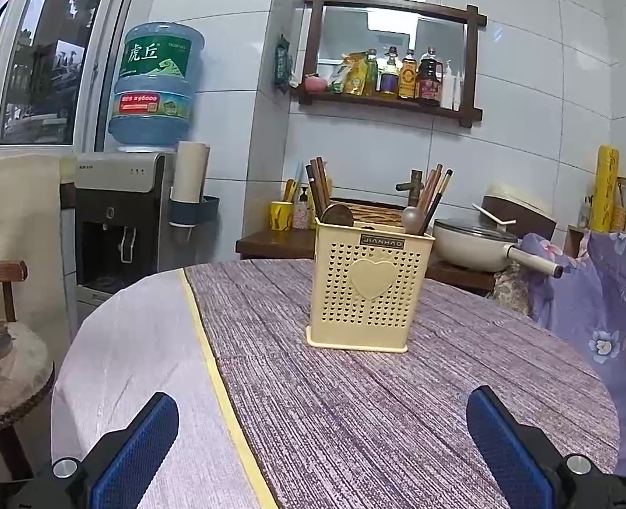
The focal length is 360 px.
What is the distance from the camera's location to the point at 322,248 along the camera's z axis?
40.8cm

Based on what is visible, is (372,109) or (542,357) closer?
(542,357)

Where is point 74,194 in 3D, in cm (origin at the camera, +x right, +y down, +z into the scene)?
(-71.6, -19.8, 89.6)

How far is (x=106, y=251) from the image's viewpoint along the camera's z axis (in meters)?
0.946

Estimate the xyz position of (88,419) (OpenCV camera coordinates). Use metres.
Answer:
(-0.194, 0.135, 0.237)

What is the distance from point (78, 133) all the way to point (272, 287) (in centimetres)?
86.2

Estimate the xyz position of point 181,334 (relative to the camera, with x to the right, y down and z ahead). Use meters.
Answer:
(-0.166, 0.098, 0.419)

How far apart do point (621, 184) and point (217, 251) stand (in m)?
1.577

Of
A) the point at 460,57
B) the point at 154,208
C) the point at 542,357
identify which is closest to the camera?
the point at 542,357

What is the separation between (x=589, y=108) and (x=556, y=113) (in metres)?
0.201

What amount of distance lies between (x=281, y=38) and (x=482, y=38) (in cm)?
85.2

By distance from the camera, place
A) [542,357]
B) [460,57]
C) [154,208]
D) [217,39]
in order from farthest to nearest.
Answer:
[460,57] → [217,39] → [154,208] → [542,357]

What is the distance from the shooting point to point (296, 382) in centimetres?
35.1

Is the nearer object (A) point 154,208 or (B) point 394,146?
(A) point 154,208

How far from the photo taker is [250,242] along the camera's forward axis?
1079 mm

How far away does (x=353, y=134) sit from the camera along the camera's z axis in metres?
1.400

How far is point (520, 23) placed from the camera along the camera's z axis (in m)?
1.149

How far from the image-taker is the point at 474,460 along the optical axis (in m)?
0.244

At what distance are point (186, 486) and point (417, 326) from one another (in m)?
0.426

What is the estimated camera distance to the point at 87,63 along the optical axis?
86.5cm

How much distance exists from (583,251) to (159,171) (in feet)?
4.780

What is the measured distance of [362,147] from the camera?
1.403 metres

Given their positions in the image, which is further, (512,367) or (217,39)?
(217,39)
